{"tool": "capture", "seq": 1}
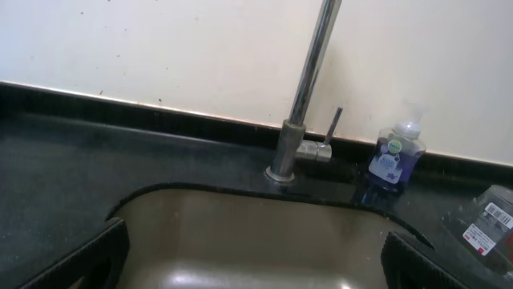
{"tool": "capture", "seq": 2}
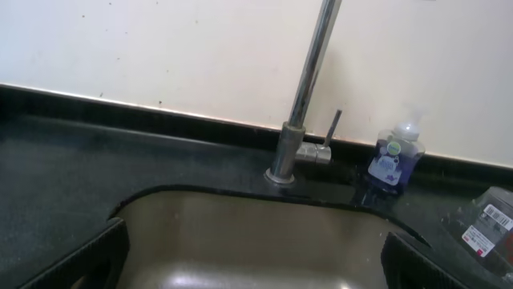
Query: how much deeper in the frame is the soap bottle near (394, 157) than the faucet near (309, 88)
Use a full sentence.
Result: The soap bottle near (394, 157) is more remote from the camera than the faucet near (309, 88) by 0.070 meters.
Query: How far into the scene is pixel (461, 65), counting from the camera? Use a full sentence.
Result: Looking through the camera, pixel (461, 65) is about 0.471 meters away.
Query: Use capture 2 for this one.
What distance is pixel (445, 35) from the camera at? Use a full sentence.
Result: The distance from the camera to pixel (445, 35) is 0.445 meters.
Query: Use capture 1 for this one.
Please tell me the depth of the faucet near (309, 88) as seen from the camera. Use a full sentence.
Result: The estimated depth of the faucet near (309, 88) from the camera is 0.364 meters.
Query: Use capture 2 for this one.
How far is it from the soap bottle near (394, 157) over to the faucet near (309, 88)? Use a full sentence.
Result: distance from the soap bottle near (394, 157) to the faucet near (309, 88) is roughly 0.197 meters
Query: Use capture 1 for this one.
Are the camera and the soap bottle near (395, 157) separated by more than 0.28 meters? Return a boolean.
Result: True
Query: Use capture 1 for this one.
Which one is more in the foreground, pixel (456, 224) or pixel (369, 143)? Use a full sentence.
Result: Checking pixel (456, 224) against pixel (369, 143), the one with less depth is pixel (456, 224).
